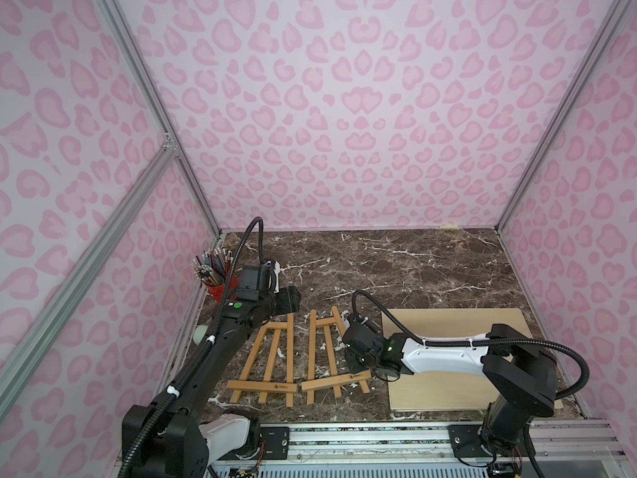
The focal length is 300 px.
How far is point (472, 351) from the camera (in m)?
0.501
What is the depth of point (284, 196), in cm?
115.3
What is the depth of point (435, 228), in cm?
124.2
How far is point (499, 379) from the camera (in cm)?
44.8
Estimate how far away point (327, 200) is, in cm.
116.8
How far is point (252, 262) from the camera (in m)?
1.137
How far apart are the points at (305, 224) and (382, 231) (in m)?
0.328
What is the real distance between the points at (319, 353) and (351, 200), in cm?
59.0
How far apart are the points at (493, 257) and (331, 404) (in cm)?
79.9
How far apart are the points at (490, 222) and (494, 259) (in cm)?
21.1
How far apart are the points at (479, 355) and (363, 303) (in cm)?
55.0
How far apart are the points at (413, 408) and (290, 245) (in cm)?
71.4
